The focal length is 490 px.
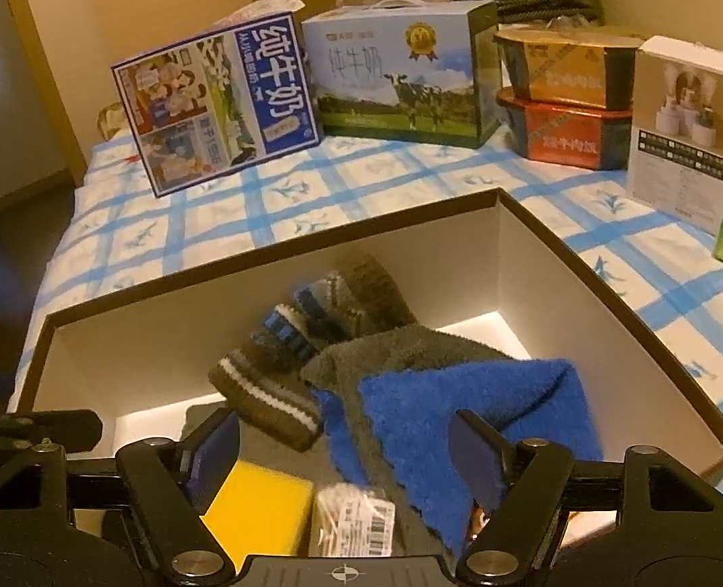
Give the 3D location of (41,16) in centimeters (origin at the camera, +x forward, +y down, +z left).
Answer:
(112.3, -84.8, 96.2)

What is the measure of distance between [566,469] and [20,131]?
297.7 centimetres

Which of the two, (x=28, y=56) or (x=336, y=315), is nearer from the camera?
(x=336, y=315)

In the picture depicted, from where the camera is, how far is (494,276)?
0.391 m

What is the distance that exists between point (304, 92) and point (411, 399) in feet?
1.954

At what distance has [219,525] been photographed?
247 mm

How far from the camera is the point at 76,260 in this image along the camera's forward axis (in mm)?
620

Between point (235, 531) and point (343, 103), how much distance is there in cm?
67.0

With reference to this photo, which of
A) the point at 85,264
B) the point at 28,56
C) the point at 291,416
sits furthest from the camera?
the point at 28,56

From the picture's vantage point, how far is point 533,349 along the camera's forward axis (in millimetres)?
363

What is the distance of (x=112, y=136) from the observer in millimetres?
1081

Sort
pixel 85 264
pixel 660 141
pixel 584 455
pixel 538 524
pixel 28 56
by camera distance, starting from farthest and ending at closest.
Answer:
pixel 28 56 → pixel 85 264 → pixel 660 141 → pixel 584 455 → pixel 538 524

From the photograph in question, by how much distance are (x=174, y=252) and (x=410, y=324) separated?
14.22 inches

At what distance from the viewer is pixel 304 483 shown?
0.878ft

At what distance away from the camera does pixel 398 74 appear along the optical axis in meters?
0.677

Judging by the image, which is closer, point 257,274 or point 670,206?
point 257,274

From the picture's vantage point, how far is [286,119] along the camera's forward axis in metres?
0.745

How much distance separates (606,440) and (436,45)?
1.807ft

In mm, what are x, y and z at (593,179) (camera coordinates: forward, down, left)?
(572, -143, -292)

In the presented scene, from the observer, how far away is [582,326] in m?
0.285

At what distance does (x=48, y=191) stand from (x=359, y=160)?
2.527 m

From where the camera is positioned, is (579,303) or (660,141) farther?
(660,141)

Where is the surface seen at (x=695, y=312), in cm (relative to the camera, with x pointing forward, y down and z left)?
(37.3, 1.6, -29.6)
